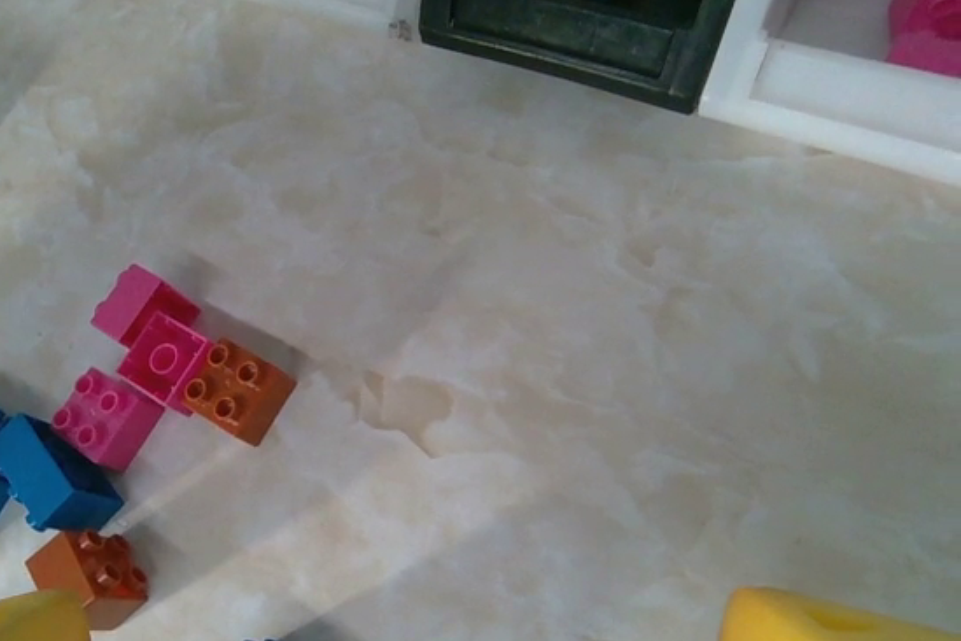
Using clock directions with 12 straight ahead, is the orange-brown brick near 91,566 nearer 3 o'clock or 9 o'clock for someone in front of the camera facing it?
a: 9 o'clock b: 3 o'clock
b: 3 o'clock

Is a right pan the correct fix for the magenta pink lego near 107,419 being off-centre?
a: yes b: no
b: no

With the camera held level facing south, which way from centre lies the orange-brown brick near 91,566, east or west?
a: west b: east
b: east

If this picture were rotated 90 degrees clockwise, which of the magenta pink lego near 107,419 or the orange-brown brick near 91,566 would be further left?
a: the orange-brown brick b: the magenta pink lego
a: the orange-brown brick

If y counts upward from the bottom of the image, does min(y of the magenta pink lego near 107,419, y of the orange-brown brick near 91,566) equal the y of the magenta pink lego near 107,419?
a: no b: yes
a: no

